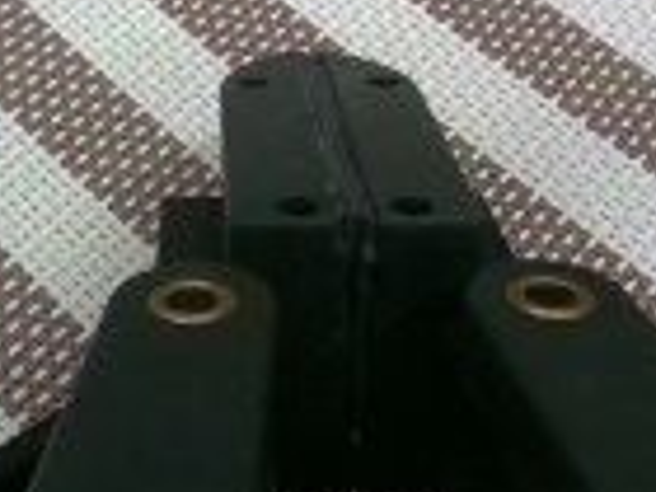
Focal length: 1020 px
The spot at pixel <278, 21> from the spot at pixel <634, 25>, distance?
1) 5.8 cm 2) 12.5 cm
1
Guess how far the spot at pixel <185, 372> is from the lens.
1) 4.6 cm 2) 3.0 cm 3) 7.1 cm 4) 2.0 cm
3
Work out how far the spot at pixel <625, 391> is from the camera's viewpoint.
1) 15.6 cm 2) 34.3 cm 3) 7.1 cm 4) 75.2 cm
3
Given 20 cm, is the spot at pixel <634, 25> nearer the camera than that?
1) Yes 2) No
1
